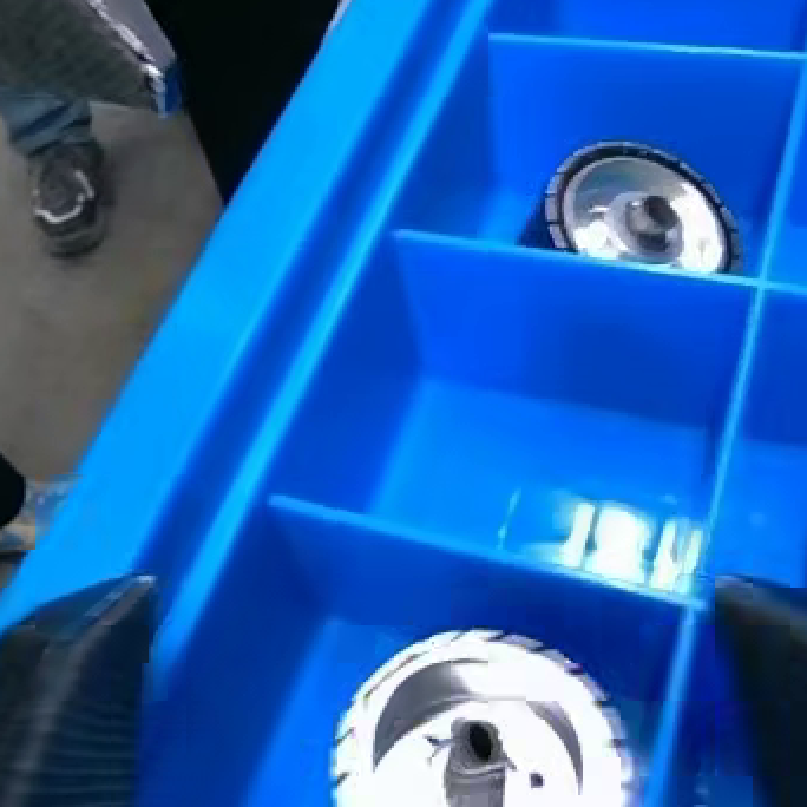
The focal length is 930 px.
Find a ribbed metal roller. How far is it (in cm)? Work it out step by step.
Location: (482, 760)
Edges: (333, 772), (631, 772)
Apparent span = 631 - 333 = 298 px
Real span ≈ 3.4 cm
Depth = focal length * real span / apparent span = 930 * 3.4 / 298 = 10.6 cm
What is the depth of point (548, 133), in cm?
16.4
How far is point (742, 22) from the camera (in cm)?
17.3
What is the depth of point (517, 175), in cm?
17.2
